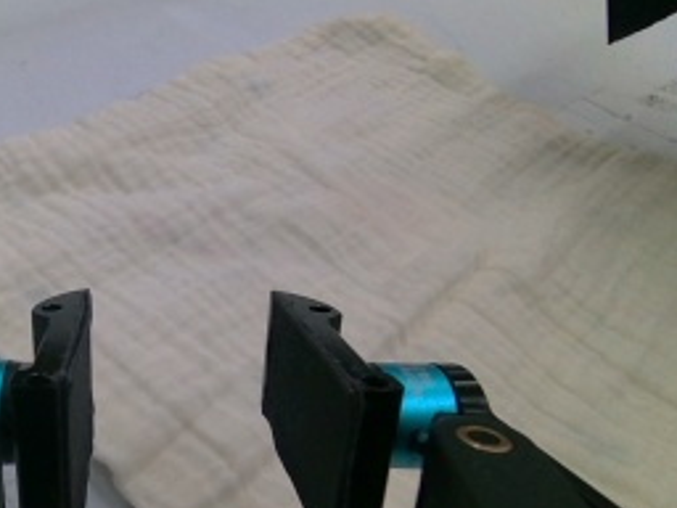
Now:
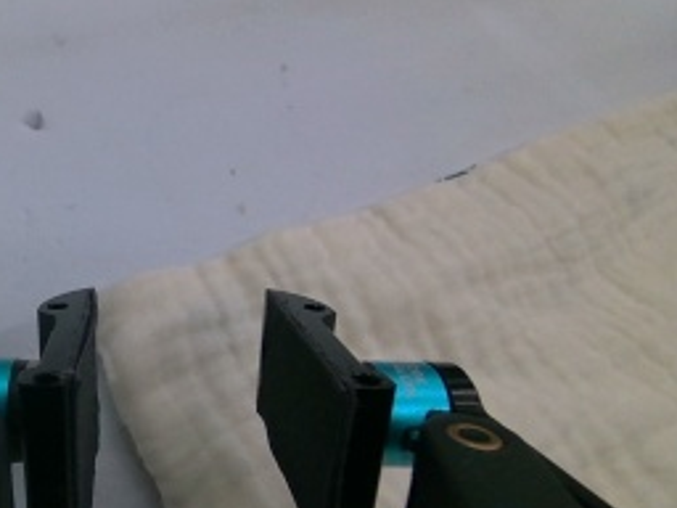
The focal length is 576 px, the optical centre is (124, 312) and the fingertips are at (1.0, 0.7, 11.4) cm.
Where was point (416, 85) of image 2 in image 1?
[118, 56]
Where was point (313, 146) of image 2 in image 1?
[40, 98]
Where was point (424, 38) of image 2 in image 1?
[128, 29]
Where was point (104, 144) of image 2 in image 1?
out of view
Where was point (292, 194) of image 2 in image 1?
[23, 125]
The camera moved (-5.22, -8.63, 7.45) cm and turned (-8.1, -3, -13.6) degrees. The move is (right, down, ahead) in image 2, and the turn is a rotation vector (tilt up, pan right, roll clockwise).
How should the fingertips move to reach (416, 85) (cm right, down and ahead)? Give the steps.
Same point in image 1: (118, 56)
Lens distortion: small
Corrected for the turn = (118, 56) rotated by (8.1, 3, 13.6) degrees = (224, -39)
Disparity in x = 224 - 416 = -192 px
Pixels from centre = 224 - 124 = 100 px
Depth = (focal length * move right - pixels from centre * move ahead) / disparity = (576 * (-5.22) - 100 * 7.45) / (-192) = (-3006.72 - 745) / (-192) = -3751.72 / (-192) = 19.5 cm
Right of the camera = (x - centre x) * depth / focal length = (416 - 124) * 19.5 / 576 = 9.9 cm
Down from the camera = (y - centre y) * depth / focal length = (85 - 312) * 19.5 / 576 = -7.7 cm
From the fingertips = (right, down, depth) - fingertips = (9.9, -7.7, 19.5) - (1.0, 0.7, 11.4) = (8.9, -8.4, 8.1) cm
If I closed now, would that point be between the fingertips? no
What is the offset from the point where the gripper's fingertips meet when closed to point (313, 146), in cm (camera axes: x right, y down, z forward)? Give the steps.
Same point in image 1: (40, 98)
Lens distortion: small
Corrected for the turn = (40, 98) rotated by (8.1, 3, 13.6) degrees = (132, -10)
Disparity in x = 132 - 313 = -181 px
Pixels from centre = 132 - 124 = 8 px
Depth = (focal length * move right - pixels from centre * move ahead) / disparity = (576 * (-5.22) - 8 * 7.45) / (-181) = (-3006.72 - 59.6) / (-181) = -3066.32 / (-181) = 16.9 cm
Right of the camera = (x - centre x) * depth / focal length = (313 - 124) * 16.9 / 576 = 5.5 cm
Down from the camera = (y - centre y) * depth / focal length = (146 - 312) * 16.9 / 576 = -4.9 cm
From the fingertips = (right, down, depth) - fingertips = (5.5, -4.9, 16.9) - (1.0, 0.7, 11.4) = (4.5, -5.6, 5.5) cm
If I closed now, would that point be between the fingertips? no
